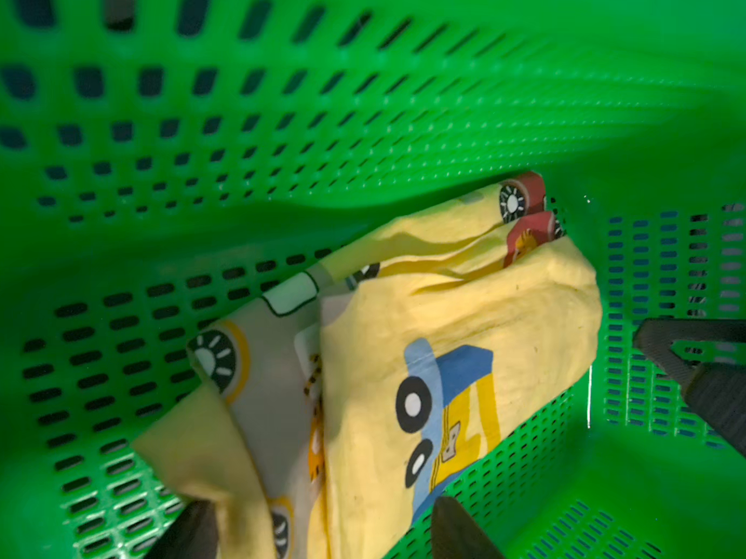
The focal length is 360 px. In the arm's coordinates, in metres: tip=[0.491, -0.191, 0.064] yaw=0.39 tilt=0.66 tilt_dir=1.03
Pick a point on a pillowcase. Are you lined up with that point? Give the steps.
Pillowcase: at (459, 305)
Going straight down, the gripper lands at: (302, 456)
Offset right in the picture ~ 0.074 m
Offset up in the picture ~ 0.035 m
Picture right, in the arm's axes = (cos(yaw), sin(yaw)) = (cos(0.39), sin(0.39)) = (0.925, 0.380)
Picture up, in the arm's axes = (-sin(yaw), cos(yaw)) = (-0.380, 0.925)
Move = offset right * picture right + offset up * picture up = 0.074 * (0.925, 0.380) + 0.035 * (-0.380, 0.925) = (0.055, 0.060) m
Target = tip + move = (0.491, -0.191) + (0.055, 0.060) = (0.546, -0.131) m
Distance to move = sqrt(0.055**2 + 0.060**2) = 0.081 m
Lined up (within 0.02 m)? 0.081 >= 0.02, so no
